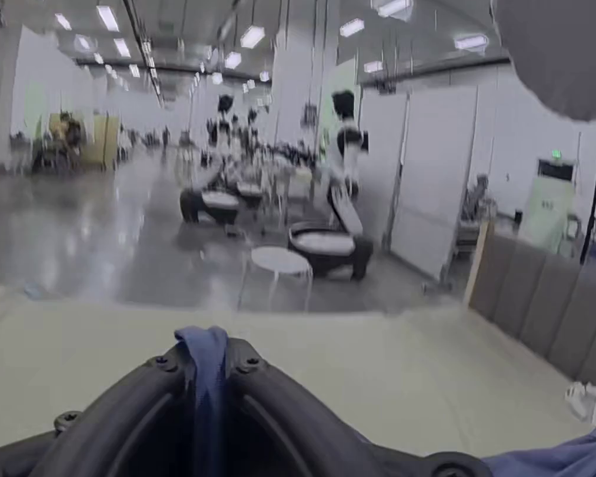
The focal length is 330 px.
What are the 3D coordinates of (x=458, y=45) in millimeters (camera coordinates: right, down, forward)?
(5117, -5366, 8275)

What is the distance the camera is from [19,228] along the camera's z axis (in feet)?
8.52

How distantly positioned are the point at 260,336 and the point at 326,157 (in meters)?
2.13

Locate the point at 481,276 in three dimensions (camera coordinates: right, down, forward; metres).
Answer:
(0.819, 0.182, 1.369)

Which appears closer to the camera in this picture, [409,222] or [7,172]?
[409,222]

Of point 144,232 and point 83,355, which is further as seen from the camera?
point 144,232

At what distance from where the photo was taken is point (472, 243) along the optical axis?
421.0cm

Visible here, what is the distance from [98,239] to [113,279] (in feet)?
3.19

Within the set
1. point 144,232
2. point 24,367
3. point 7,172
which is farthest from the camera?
point 7,172

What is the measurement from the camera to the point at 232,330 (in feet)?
3.26

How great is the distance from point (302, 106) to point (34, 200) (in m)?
4.92

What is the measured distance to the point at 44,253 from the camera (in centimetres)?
222.4

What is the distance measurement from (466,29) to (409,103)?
269.83 inches

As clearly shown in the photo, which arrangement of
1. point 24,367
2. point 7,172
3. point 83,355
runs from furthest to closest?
point 7,172, point 83,355, point 24,367

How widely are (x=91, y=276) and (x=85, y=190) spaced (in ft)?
11.39

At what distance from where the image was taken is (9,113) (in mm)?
4539

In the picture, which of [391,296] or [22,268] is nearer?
[22,268]

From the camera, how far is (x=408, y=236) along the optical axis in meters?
3.52

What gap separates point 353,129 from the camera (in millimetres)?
2556

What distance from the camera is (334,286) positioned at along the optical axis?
275.7 cm

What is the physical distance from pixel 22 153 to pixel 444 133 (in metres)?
7.25

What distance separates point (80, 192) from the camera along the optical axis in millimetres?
4480

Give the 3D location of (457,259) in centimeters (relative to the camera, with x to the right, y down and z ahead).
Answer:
(214.8, 31.9, 425.0)
